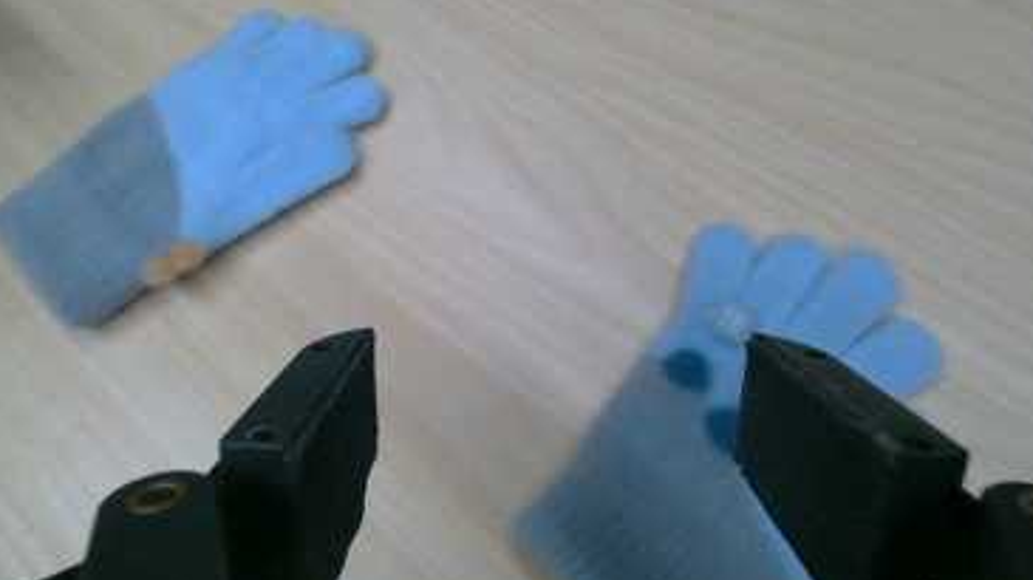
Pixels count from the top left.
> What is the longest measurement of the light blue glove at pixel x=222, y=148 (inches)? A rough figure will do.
5 in.
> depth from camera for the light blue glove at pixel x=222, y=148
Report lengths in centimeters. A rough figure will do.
21 cm.
